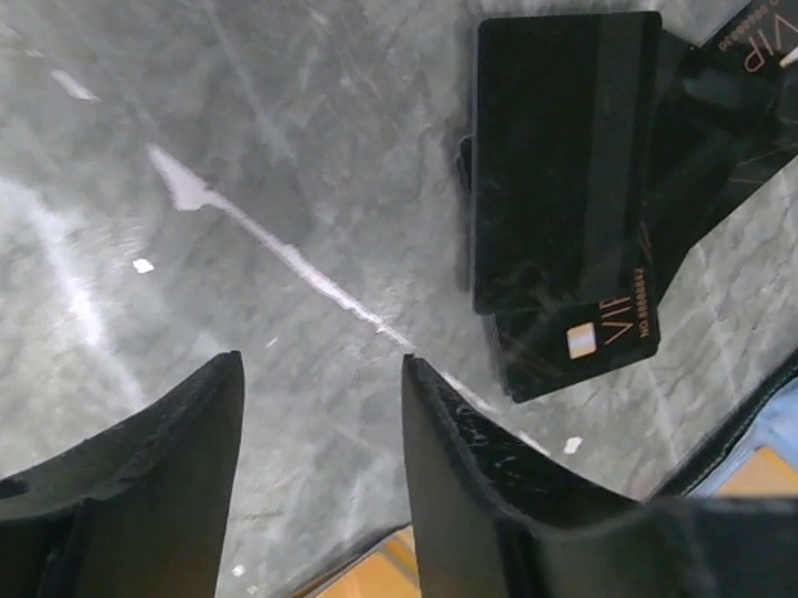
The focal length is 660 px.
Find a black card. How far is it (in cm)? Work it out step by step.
Location: (562, 64)
Edges: (560, 303), (568, 16)
Apparent size = √((568 - 560)² + (303 - 16)²) = 287 px
Real size ≈ 8.4 cm
Depth = focal length × real size / apparent size = 660 × 8.4 / 287 = 19.3 cm
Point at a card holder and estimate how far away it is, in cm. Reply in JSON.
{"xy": [737, 440], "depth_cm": 24.7}
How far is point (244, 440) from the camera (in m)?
0.215
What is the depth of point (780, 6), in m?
0.197
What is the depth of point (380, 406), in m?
0.220
